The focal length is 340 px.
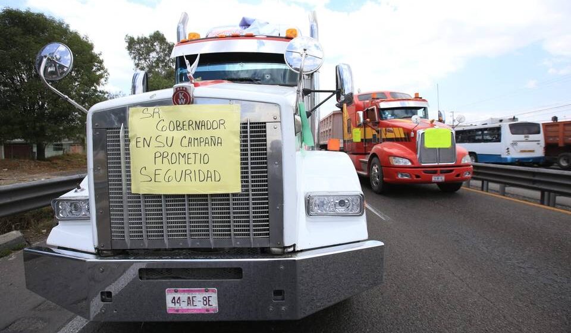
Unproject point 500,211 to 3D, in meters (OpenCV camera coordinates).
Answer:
(3.96, 0.83, 6.26)

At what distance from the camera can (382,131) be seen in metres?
8.80

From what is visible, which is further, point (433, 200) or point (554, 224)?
point (433, 200)

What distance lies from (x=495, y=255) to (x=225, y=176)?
3.63 meters

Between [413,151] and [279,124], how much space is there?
20.7 ft

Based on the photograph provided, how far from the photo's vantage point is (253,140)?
207 cm

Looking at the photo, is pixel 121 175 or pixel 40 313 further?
pixel 40 313

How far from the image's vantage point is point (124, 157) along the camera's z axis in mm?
2090

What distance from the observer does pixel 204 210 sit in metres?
2.09

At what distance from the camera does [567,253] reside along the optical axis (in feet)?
13.3

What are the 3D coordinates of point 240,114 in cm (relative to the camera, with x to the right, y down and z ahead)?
(-27, -31, 204)

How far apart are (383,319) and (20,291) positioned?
338 cm

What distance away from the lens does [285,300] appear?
77.0 inches

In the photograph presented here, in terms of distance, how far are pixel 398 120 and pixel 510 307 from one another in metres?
6.35

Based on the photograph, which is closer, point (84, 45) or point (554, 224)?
point (554, 224)

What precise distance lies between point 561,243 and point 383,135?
4.83m

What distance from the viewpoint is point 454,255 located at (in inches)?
159

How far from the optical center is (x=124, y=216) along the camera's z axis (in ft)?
6.96

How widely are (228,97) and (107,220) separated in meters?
1.07

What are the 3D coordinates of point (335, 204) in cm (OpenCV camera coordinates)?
(33, 25, 225)

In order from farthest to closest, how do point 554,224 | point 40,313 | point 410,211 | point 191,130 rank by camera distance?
point 410,211 → point 554,224 → point 40,313 → point 191,130

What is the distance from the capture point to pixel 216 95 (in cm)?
206

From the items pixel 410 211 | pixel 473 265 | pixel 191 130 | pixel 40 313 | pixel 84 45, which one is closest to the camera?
pixel 191 130
